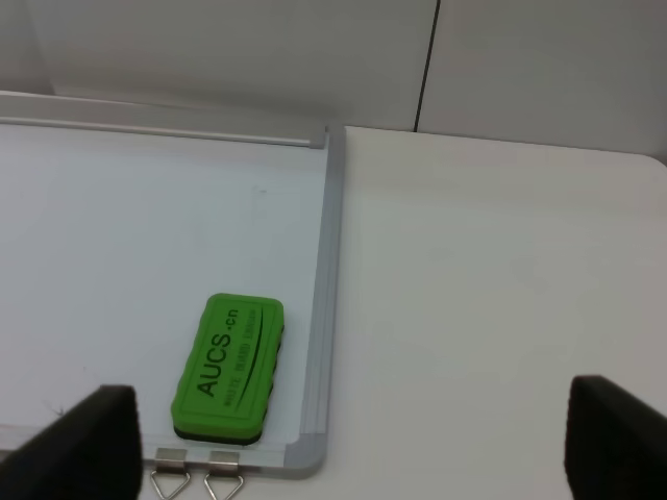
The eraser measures 59 millimeters across.
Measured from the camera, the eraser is 423 millimeters away.
